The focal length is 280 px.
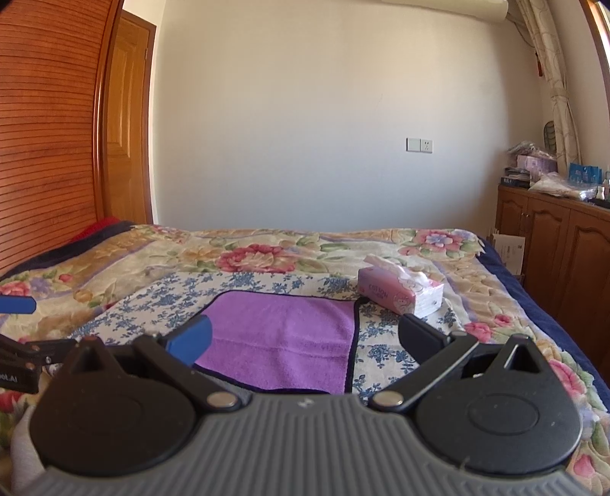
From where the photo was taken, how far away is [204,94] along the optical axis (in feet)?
5.500

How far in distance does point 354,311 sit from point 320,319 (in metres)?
0.069

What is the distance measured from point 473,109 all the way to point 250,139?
4.882 feet

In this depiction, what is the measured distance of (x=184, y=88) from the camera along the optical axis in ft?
5.503

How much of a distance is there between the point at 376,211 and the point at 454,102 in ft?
2.987

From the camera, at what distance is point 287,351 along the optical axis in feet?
1.242

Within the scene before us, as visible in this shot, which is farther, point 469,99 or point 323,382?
point 469,99

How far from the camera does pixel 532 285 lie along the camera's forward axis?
3.665 feet

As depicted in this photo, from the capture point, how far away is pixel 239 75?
1604mm

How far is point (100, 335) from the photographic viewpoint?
0.381m

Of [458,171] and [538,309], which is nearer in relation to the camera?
[538,309]

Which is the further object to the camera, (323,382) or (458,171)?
(458,171)

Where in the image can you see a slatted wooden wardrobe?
(46, 134)

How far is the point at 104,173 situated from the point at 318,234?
3.047ft

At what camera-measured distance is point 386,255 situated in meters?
0.861

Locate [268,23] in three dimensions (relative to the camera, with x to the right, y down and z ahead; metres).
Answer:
(-0.256, -1.543, 1.452)

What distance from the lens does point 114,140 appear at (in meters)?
1.469

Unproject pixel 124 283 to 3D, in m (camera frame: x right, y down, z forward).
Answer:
(-0.496, 0.090, 0.652)
